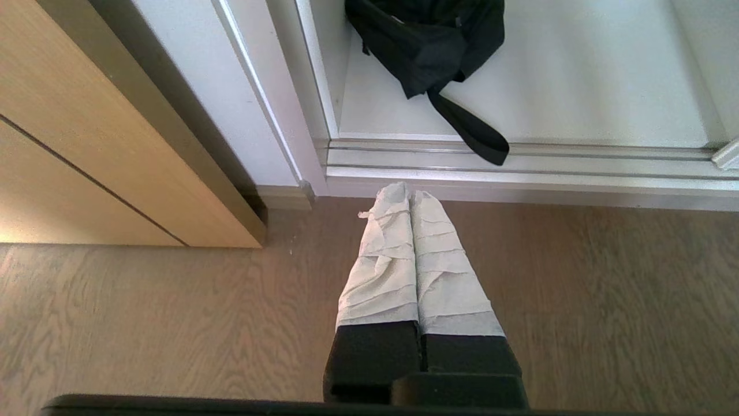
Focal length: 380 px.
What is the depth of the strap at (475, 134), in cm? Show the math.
Physical size ≈ 18.7 cm
Edges: (431, 103), (506, 156)
Size in the image = √((506 − 431)² + (156 − 103)²) = 92 px
Distance = focal length × physical size / size in the image = 380 × 18.7 / 92 = 77.2 cm
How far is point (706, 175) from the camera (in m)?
0.703
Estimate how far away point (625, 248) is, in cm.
73.2
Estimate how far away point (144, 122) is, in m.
0.407
